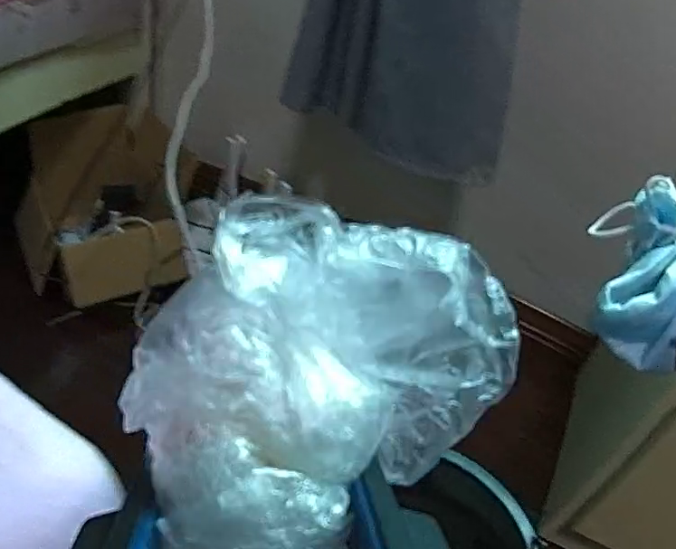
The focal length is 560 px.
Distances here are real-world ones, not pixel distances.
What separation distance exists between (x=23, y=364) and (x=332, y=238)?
0.762m

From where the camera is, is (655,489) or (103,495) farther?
(655,489)

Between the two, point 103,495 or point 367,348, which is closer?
point 367,348

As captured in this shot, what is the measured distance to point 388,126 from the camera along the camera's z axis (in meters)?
0.671

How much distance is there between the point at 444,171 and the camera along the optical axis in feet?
2.182

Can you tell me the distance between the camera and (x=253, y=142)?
100.4 cm

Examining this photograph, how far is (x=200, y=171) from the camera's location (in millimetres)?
1083

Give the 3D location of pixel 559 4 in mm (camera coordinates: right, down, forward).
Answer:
(317, -377, 661)

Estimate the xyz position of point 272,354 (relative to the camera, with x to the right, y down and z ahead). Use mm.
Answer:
(-12, 14, 97)

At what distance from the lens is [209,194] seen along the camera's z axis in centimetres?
108.2

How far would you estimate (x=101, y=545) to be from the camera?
0.076 meters

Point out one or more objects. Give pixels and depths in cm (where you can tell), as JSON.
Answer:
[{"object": "crumpled clear plastic bag", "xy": [309, 383]}, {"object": "round trash bin", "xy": [499, 509], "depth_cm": 41.6}]

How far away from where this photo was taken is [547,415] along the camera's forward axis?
2.716ft

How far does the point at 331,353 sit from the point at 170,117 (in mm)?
1052

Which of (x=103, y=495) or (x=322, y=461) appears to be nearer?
(x=322, y=461)

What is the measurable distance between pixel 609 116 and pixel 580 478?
19.32 inches

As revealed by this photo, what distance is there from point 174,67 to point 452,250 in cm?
100.3

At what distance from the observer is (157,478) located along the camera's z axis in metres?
0.091
